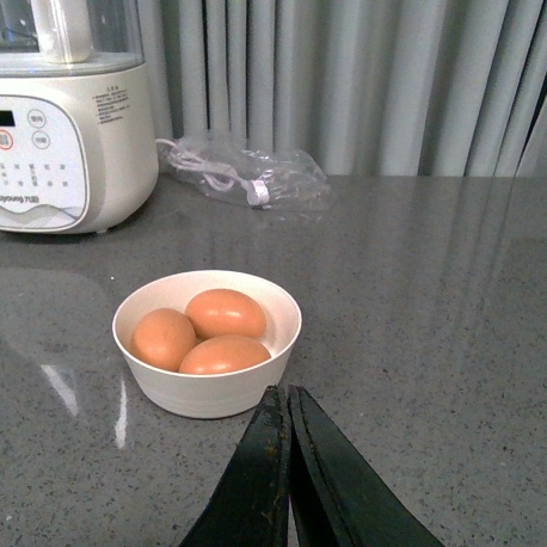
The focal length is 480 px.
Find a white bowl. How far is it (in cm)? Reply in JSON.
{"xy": [188, 394], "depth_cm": 26.5}
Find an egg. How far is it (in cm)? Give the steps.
Position in the image: (229, 352)
Edges: (182, 361), (265, 347)
Apparent size = √((265 − 182)² + (361 − 347)²) = 84 px
Actual size ≈ 5.0 cm
Depth = focal length × actual size / apparent size = 480 × 5.0 / 84 = 28.6 cm
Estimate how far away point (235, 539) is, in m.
0.06
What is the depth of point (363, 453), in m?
0.27
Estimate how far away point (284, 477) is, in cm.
7.3
